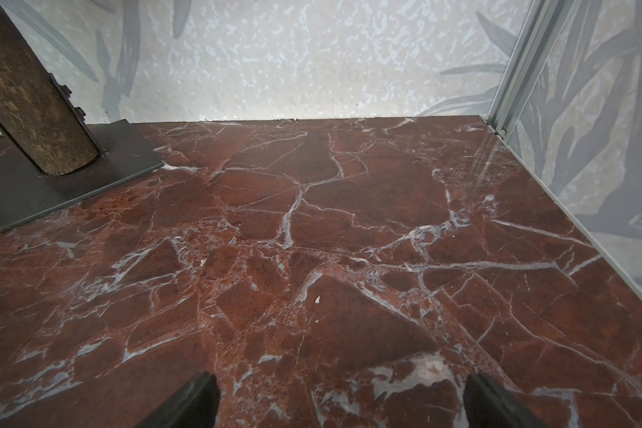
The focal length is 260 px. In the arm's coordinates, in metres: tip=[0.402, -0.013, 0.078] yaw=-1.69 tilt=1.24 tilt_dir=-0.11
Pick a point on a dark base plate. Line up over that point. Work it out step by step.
Dark base plate: at (32, 202)
Going straight down, the gripper lands at: (342, 426)
Error right in the picture ~ -0.309 m
Error up in the picture ~ 0.167 m
Picture right, in the arm's axes = (cos(yaw), sin(yaw)) = (cos(-1.69), sin(-1.69)) = (-0.119, -0.993)
Picture up, in the arm's axes = (-sin(yaw), cos(yaw)) = (0.993, -0.119)
Move = error right * picture right + error up * picture up = -0.309 * (-0.119, -0.993) + 0.167 * (0.993, -0.119) = (0.203, 0.287) m
Goal = tip + move = (0.402, -0.013) + (0.203, 0.287) = (0.605, 0.274) m
Length of the move = sqrt(0.203**2 + 0.287**2) = 0.352 m
Already lined up (within 0.02 m)? 0.352 >= 0.02, so no
